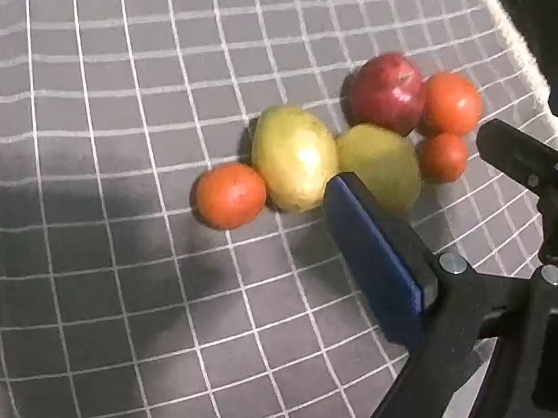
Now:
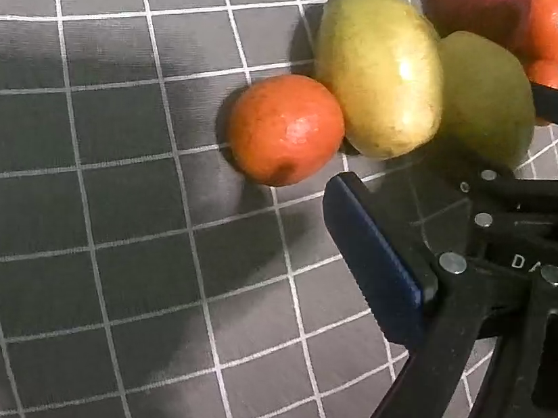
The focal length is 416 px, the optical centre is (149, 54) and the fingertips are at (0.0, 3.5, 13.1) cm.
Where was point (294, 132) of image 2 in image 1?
[232, 196]
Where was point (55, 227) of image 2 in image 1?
[90, 256]
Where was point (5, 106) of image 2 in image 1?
[61, 186]
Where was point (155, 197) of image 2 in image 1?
[153, 238]
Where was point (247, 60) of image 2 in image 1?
[209, 156]
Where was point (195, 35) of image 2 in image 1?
[176, 142]
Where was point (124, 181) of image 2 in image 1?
[133, 229]
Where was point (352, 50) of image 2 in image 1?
[268, 146]
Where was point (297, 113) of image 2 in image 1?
[234, 185]
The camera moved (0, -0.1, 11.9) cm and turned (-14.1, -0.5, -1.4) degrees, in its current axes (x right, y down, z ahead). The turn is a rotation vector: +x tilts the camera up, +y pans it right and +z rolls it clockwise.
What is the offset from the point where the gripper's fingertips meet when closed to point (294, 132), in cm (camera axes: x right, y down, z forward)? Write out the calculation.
In image 1: (232, 196)
Lens distortion: small
With the camera's turn undone = (232, 196) rotated by (14.1, 0.5, 1.4) degrees = (229, 91)
Parallax in x = 229 - 294 = -65 px
Pixels from centre = 229 - 149 = 80 px
Depth = (focal length * move right - pixels from centre * move ahead) / parallax = (416 * 0 - 80 * 11.9) / (-65) = (0 - 952) / (-65) = -952 / (-65) = 14.6 cm
Right of the camera ≈ 5.4 cm
Down from the camera ≈ 2.9 cm
From the fingertips = (right, down, depth) - fingertips = (5.4, 2.9, 14.6) - (0.0, 3.5, 13.1) = (5.4, -0.6, 1.5) cm
Is that point where the fingertips would close? no
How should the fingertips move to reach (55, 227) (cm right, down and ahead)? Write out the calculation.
In image 1: (90, 256)
Lens distortion: too large to triangulate
Depth ≈ 14.6 cm
Right of the camera ≈ -3.6 cm
Down from the camera ≈ 6.6 cm
From the fingertips = (right, down, depth) - fingertips = (-3.6, 6.6, 14.6) - (0.0, 3.5, 13.1) = (-3.6, 3.1, 1.5) cm
Is that point where the fingertips would close? no
